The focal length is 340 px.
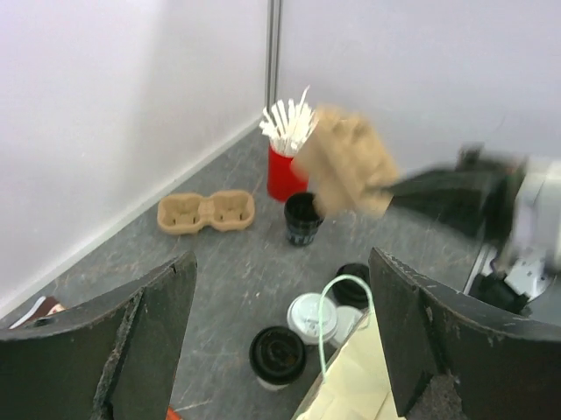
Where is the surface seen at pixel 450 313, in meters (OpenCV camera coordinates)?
(0.038, 0.023, 0.078)

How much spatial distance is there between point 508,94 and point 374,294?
30.68 inches

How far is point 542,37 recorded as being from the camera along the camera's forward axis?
635 millimetres

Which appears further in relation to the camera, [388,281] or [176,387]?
[176,387]

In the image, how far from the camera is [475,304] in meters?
0.09

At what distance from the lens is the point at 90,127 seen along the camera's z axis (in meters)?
0.65

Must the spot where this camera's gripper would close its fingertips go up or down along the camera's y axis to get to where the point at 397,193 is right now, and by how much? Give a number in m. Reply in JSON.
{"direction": "up", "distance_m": 0.034}

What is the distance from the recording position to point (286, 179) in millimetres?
823

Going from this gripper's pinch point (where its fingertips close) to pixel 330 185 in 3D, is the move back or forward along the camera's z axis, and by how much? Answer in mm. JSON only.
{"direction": "forward", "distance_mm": 146}

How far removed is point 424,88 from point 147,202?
72.6cm

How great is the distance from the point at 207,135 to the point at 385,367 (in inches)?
29.51

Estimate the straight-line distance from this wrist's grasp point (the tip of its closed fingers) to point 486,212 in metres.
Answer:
0.17

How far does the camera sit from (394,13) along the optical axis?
750mm

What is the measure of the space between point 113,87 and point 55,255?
0.37 m

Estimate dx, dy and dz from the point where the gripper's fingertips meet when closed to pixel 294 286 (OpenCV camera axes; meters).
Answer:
(0.022, 0.141, 0.581)

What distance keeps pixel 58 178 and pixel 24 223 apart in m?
0.10

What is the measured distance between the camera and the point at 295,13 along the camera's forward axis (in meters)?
0.88

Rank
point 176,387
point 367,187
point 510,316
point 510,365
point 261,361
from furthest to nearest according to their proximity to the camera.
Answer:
point 176,387 > point 261,361 > point 367,187 > point 510,316 > point 510,365

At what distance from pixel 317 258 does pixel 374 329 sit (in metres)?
0.38

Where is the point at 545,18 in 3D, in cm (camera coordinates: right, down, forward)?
(47.3, -35.1, 62.0)

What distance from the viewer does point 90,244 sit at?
760 mm

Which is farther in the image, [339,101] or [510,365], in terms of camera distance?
[339,101]

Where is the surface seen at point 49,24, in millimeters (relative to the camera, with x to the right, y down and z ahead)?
(-356, -283, 513)

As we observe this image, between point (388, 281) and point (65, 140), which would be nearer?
point (388, 281)

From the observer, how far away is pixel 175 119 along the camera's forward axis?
2.679 feet

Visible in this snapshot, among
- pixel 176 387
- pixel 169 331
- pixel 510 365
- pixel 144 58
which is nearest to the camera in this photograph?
pixel 510 365

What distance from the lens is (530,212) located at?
0.22m
